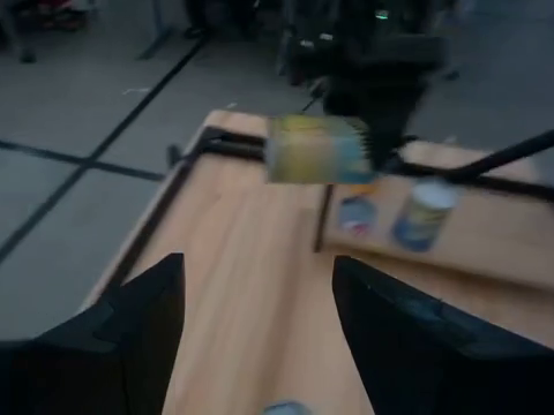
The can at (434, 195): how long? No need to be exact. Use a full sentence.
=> Along its longest axis, the can at (434, 195) measures 117 mm.
